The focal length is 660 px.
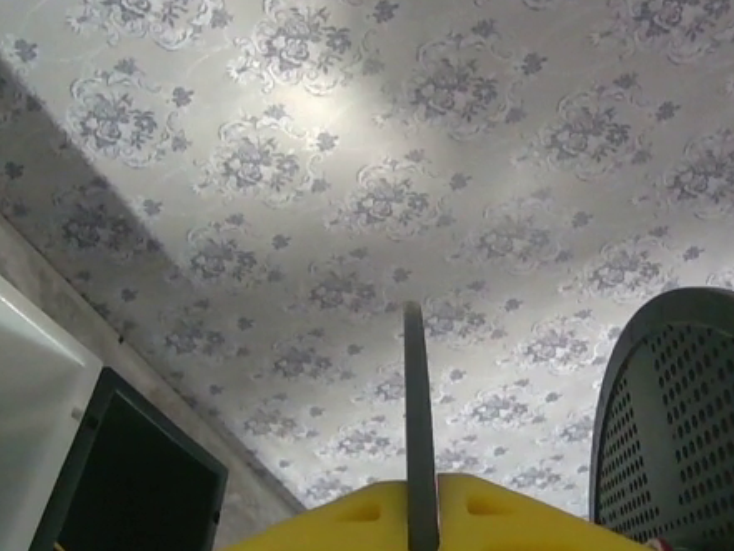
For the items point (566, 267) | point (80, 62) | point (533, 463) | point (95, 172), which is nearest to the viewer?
point (80, 62)

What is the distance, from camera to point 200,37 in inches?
14.29

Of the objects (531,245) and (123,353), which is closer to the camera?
(531,245)

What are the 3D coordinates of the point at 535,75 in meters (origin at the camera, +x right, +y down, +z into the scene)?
(0.096, -0.114, 0.364)

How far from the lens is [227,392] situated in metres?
0.563

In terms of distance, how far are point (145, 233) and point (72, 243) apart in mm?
55

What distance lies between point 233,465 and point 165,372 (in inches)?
4.10

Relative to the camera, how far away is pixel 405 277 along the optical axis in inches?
18.42

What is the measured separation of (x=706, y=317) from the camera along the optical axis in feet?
0.463

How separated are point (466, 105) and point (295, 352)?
247mm

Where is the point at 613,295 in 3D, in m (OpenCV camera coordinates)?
(0.181, 0.015, 0.468)

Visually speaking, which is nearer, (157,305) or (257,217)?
(257,217)

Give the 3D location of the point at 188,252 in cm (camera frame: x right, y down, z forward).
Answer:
(-12.4, -1.6, 46.5)

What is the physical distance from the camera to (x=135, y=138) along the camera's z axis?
1.336 ft

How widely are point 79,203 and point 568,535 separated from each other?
435 mm

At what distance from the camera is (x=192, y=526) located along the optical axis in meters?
0.404

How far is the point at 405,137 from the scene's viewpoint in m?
0.395

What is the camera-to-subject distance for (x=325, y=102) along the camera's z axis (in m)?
0.384

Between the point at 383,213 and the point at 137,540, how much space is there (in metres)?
0.256

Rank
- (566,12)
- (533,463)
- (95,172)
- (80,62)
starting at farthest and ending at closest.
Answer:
1. (533,463)
2. (95,172)
3. (80,62)
4. (566,12)

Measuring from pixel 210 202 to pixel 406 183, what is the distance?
0.130m

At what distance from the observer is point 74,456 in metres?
0.326
